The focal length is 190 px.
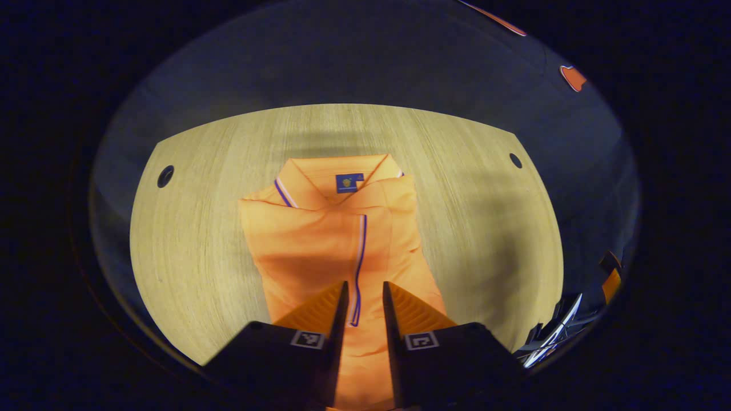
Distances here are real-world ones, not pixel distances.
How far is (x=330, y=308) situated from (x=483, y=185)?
336 mm

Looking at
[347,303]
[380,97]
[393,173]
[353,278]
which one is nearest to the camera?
[347,303]

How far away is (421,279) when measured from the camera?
0.700 ft

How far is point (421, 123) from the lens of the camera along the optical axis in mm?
334

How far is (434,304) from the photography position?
7.93 inches

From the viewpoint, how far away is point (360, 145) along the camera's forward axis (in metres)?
0.29

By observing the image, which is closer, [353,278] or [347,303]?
[347,303]

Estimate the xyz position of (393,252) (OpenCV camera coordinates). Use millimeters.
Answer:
(33, 60, 217)

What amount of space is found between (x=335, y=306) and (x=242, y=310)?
174 millimetres

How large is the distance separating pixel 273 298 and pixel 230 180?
0.21 m

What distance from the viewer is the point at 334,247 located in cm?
20.7

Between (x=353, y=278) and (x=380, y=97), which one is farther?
(x=380, y=97)

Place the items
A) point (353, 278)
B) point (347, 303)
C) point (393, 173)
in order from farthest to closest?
1. point (393, 173)
2. point (353, 278)
3. point (347, 303)

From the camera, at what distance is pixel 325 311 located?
0.10 m

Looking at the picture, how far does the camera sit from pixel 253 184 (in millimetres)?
232

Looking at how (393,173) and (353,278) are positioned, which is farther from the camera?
(393,173)

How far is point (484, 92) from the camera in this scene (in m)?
0.26

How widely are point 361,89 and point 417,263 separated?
1.164 feet

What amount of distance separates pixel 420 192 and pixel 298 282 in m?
0.22

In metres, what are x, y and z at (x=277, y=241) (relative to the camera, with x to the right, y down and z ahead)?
(-0.108, 0.044, 0.202)

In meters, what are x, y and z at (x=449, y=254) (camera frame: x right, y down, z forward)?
(0.119, 0.072, 0.235)

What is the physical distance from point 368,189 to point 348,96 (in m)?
0.24

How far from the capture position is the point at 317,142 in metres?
0.28
